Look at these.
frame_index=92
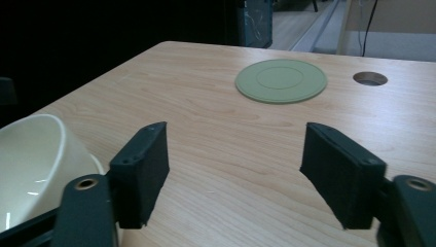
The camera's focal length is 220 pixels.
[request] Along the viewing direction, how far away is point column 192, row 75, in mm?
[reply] 475
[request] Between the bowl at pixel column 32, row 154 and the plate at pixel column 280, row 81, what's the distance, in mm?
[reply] 354
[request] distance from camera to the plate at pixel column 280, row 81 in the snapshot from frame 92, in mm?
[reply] 396
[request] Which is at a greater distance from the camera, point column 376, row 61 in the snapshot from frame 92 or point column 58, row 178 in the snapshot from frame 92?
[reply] point column 376, row 61 in the snapshot from frame 92
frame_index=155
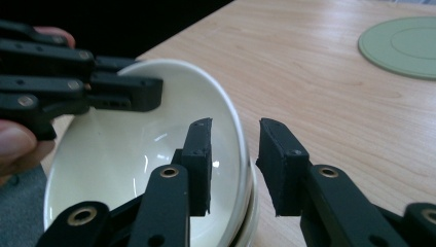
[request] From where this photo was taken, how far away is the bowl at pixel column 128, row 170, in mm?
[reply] 148
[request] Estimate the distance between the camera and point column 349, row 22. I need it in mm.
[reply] 387
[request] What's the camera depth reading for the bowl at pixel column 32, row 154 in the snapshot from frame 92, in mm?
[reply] 186
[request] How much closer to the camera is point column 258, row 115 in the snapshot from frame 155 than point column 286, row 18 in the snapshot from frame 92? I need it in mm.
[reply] 2367
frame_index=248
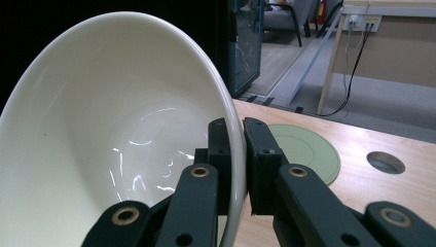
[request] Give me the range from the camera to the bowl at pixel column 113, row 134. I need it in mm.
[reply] 174
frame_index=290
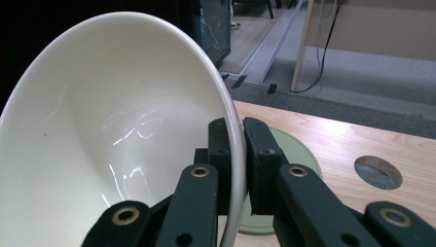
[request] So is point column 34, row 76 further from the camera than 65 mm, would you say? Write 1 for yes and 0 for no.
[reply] 1
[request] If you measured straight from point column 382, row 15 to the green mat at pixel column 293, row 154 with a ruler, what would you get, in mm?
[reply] 1195
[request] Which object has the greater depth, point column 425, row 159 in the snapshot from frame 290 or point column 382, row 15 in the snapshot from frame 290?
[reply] point column 382, row 15 in the snapshot from frame 290
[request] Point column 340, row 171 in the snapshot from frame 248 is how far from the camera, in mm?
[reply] 332
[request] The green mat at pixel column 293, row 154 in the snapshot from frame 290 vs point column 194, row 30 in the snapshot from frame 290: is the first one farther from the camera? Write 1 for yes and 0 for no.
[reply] 0
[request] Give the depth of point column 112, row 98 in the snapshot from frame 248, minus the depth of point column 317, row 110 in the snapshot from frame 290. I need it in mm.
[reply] -1210
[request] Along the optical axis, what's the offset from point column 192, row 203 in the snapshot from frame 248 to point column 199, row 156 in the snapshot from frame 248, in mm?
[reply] 28
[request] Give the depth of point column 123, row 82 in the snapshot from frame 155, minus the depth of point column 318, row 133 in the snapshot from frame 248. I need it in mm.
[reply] -292
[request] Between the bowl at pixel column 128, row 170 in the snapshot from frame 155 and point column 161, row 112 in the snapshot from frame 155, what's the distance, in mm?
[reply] 44
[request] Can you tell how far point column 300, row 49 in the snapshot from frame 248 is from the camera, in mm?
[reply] 2806
